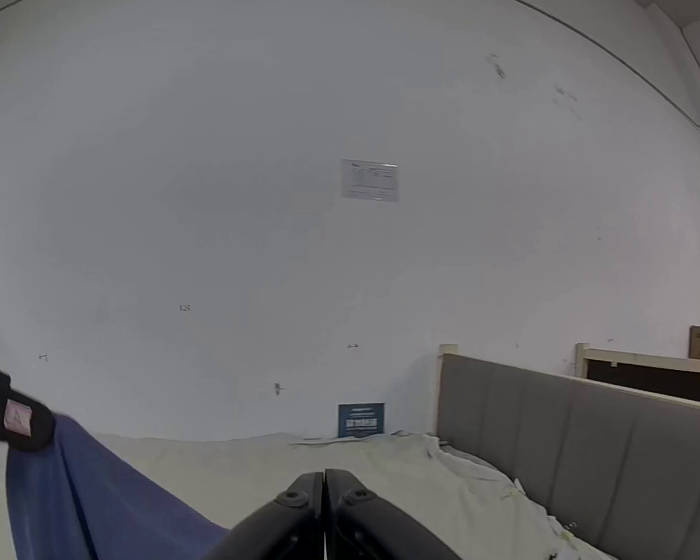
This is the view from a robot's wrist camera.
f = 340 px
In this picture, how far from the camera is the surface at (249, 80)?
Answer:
124.2 cm.
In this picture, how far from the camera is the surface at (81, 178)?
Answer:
105.3 cm.
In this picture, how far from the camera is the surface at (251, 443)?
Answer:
101.0 cm.
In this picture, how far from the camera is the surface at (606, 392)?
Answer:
47.4 cm.
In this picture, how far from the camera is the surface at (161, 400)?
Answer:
103.4 cm.
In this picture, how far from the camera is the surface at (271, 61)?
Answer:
127.2 cm.
